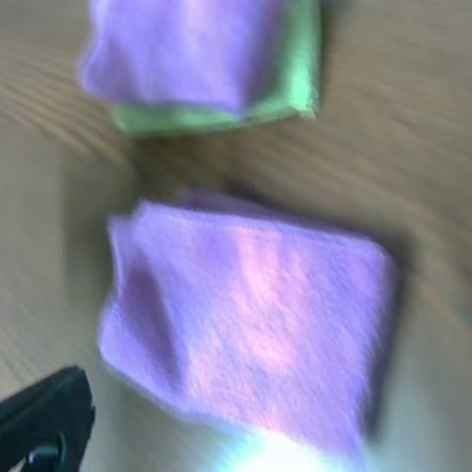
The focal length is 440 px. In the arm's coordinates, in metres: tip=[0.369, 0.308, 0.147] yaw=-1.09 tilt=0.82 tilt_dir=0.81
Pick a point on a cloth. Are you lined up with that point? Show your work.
Cloth: pixel (248, 309)
Going straight down, the gripper lands at: (388, 393)
Offset right in the image ≈ -0.065 m
Offset up in the image ≈ 0.042 m
Image right, in the arm's axes = (cos(yaw), sin(yaw)) = (cos(-1.09), sin(-1.09)) = (0.462, -0.887)
Image up, in the arm's axes = (-sin(yaw), cos(yaw)) = (0.887, 0.462)
Move = offset right * image right + offset up * image up = -0.065 * (0.462, -0.887) + 0.042 * (0.887, 0.462) = (0.007, 0.077) m
Goal = tip + move = (0.369, 0.308) + (0.007, 0.077) = (0.376, 0.385) m
Length of the move = sqrt(0.007^2 + 0.077^2) = 0.077 m
Lined up (within 0.02 m)? 0.077 >= 0.02, so no
